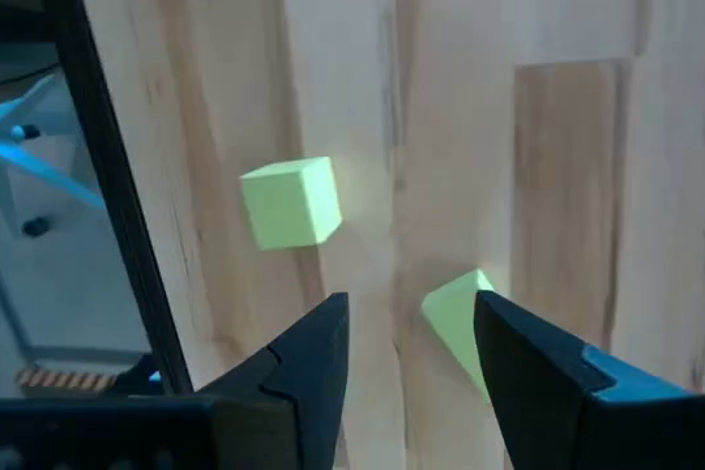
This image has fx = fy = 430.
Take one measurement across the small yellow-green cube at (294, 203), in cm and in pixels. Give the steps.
Physical span ≈ 3.7 cm
Opposite edges: (248, 212), (335, 196)
Span in the image = √((335 - 248)² + (212 - 196)²) = 88 px
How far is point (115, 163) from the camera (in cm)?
20.7
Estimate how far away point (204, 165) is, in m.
0.197
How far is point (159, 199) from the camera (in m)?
0.208
